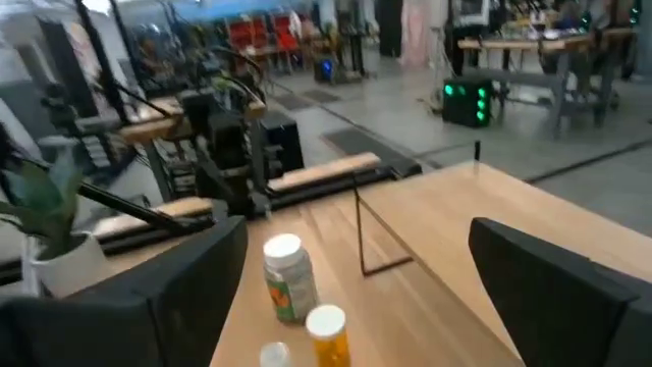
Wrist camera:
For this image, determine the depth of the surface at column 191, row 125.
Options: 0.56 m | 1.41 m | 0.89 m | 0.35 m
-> 0.56 m
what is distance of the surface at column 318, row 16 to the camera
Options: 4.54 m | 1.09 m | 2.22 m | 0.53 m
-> 4.54 m
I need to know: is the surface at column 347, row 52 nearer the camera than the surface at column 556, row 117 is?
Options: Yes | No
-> No
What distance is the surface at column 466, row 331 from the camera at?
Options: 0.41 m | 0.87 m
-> 0.41 m
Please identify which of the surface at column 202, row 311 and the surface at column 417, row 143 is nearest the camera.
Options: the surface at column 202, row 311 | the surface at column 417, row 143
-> the surface at column 202, row 311
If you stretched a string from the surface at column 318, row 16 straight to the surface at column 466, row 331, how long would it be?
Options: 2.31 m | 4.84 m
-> 4.84 m
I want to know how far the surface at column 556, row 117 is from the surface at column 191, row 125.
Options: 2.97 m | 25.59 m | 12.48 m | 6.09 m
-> 2.97 m
